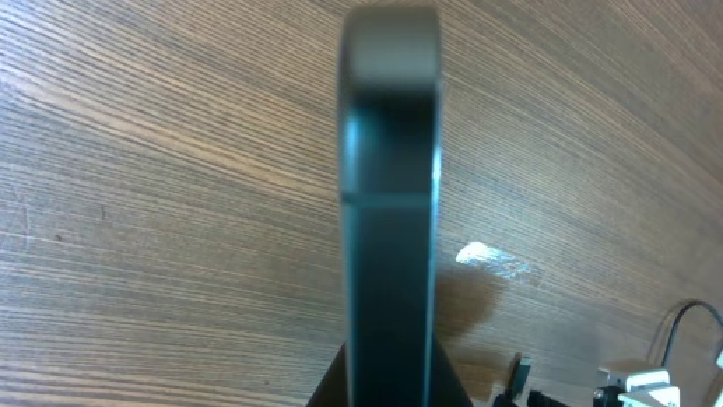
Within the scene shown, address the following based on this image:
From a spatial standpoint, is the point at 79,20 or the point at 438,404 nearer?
the point at 438,404

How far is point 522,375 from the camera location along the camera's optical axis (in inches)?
14.63

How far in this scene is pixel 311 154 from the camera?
10.17 inches

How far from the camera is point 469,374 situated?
1.151ft

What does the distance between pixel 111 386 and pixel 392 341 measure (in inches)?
9.84

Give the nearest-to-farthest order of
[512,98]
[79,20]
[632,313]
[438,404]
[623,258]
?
[438,404] → [79,20] → [512,98] → [623,258] → [632,313]

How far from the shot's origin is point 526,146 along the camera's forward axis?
1.030 ft

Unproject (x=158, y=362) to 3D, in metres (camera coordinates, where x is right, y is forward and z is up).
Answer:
(-0.110, 0.258, -0.087)

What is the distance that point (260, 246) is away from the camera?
26.1 cm

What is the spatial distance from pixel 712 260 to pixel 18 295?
572mm

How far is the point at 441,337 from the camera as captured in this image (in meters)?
0.330

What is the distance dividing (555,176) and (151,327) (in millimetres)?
284

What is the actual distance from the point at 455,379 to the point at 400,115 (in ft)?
0.146

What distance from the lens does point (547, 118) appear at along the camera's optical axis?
1.031 ft

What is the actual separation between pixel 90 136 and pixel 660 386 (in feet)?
1.144

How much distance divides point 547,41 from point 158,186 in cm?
25.8

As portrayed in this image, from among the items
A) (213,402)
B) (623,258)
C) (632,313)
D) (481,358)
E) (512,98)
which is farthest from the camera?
(632,313)

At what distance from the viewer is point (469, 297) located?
33.0 cm

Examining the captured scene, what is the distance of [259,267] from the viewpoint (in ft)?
0.869

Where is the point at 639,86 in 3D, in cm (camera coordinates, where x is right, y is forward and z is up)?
(22.1, 34.1, 9.3)

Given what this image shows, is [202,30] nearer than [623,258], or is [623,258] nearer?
[202,30]

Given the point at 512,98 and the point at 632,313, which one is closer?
the point at 512,98

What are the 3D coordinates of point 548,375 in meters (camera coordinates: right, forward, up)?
(0.165, 0.390, -0.151)
